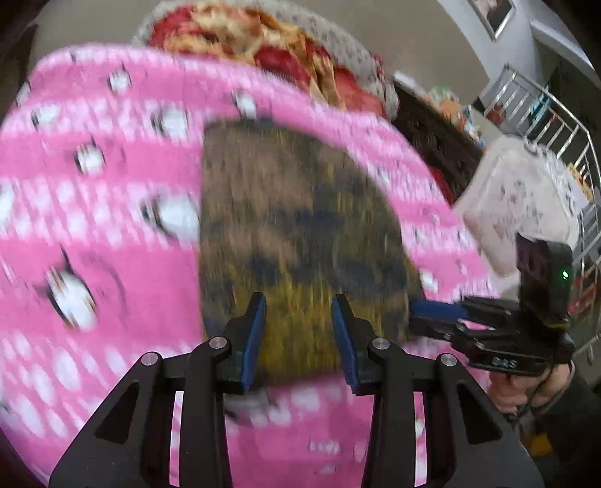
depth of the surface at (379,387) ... 0.063 m
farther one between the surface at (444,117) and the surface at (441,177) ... The surface at (444,117)
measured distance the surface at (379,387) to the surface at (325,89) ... 0.949 m
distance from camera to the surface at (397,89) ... 1.106 m
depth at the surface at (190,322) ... 0.125 m
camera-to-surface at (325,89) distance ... 0.749 m
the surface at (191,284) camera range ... 0.141 m
